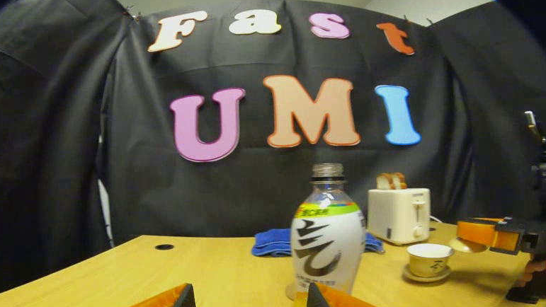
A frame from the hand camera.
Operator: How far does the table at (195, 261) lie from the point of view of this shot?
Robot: 17.8 in
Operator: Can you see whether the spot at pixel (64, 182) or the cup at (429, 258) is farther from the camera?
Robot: the spot at pixel (64, 182)
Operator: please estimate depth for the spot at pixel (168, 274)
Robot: 13.7 in
